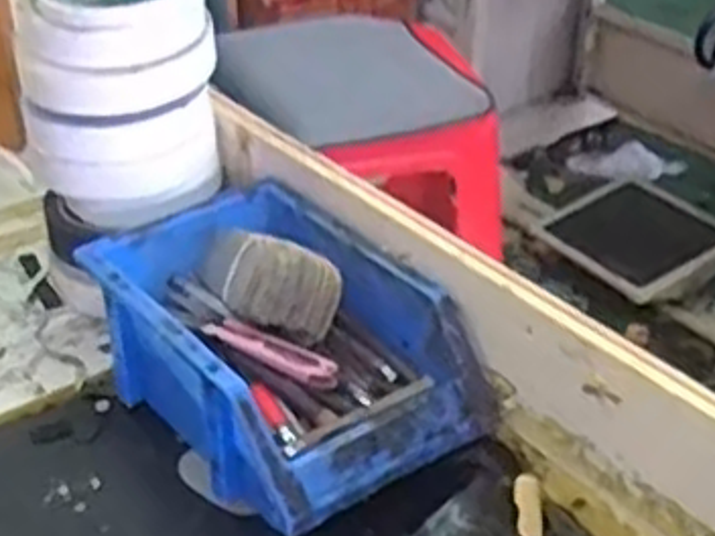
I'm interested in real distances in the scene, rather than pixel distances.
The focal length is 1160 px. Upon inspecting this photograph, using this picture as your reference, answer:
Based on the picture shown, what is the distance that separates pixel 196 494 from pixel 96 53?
0.22 metres

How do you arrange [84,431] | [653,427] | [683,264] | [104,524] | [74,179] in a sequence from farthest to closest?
[683,264] > [74,179] > [84,431] > [104,524] > [653,427]

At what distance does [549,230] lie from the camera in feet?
7.75

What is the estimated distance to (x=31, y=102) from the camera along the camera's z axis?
0.61 m

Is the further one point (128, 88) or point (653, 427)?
point (128, 88)

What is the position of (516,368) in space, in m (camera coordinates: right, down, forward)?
(0.071, 0.046, 0.530)

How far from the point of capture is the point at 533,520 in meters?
0.51

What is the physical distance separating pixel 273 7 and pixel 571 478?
6.585ft

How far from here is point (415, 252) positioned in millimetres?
565

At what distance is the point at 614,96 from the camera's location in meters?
2.75

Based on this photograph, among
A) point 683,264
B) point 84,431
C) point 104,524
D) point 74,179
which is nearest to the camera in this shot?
point 104,524

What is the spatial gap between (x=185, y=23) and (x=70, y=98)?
7.1 cm

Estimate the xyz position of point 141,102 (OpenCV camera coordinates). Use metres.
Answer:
(-0.111, -0.085, 0.597)

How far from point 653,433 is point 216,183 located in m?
0.31

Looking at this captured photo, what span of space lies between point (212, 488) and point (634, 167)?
239.1 cm

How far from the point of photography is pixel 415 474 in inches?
20.44

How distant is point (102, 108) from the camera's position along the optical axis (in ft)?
1.96

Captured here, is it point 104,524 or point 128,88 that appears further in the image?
point 128,88

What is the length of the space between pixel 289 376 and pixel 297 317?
0.104 feet

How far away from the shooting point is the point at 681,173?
2728 millimetres

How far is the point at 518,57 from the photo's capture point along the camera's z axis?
2635 millimetres

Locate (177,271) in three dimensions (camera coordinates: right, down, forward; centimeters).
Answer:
(-9.5, 0.2, 60.6)

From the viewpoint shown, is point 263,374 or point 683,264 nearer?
point 263,374
